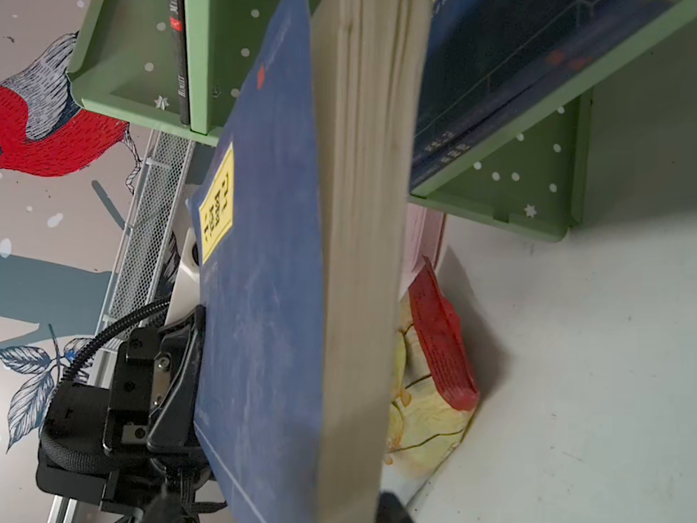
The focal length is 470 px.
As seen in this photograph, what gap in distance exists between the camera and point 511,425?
38.0cm

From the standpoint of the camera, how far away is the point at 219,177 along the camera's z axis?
0.203 m

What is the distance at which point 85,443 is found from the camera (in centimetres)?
30.7

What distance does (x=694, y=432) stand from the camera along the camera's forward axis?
10.12 inches

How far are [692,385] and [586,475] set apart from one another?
0.264ft

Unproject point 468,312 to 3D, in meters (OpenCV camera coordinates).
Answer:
(0.109, 0.044, 0.473)

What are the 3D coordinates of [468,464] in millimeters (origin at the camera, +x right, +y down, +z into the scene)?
(94, 156, 418)

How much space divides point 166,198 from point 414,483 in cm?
44.7

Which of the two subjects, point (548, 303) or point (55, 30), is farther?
point (55, 30)

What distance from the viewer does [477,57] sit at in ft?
0.735

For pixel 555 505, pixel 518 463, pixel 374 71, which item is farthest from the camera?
pixel 518 463

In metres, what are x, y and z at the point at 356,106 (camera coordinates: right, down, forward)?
(0.001, -0.028, 0.090)

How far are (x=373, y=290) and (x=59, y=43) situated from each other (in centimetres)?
76.0

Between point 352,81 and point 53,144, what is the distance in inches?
27.45

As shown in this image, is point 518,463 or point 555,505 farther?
point 518,463

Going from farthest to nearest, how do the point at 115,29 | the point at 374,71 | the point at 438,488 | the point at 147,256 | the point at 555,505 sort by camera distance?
the point at 147,256 → the point at 438,488 → the point at 555,505 → the point at 115,29 → the point at 374,71

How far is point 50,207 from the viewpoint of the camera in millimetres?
620

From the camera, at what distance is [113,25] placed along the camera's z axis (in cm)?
28.9

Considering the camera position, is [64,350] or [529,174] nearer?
[529,174]

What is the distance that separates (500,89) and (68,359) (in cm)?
64.4

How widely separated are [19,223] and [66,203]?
2.76 inches

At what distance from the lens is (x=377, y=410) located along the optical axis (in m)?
0.088

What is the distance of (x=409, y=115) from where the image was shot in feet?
0.307
